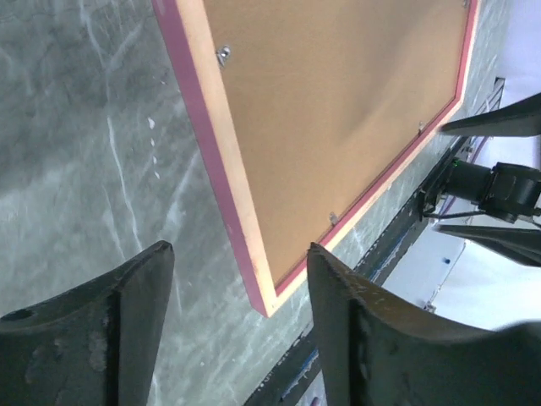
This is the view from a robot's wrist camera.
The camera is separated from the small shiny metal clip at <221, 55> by 20 cm.
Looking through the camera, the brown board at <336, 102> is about 31 cm away.
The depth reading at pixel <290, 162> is 29 cm.
